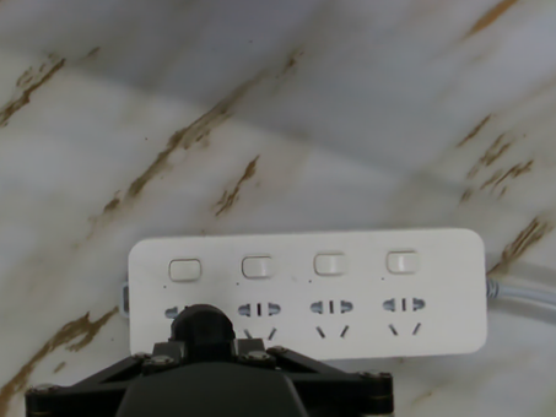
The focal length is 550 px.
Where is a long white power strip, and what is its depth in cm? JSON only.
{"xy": [345, 294], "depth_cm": 31.6}
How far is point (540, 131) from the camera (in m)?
0.350
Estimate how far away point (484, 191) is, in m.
0.348
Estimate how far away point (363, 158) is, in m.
0.346
